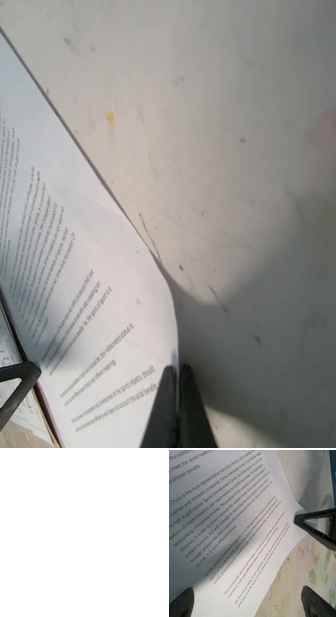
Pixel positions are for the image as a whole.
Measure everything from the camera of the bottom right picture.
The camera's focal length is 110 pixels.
Which way, and how far, should the hand shift sideways to be centered on the loose text sheet at (213, 506)? Answer in centimeters.
3.3 cm left
What forward advance puts the fingertips level with the loose text sheet at (213, 506)? Answer in centimeters.
4.5 cm
If I want the jaws centered on the loose text sheet at (213, 506) vertically in the wrist view, how far up or down do I go? Answer in centimeters.
5.6 cm up
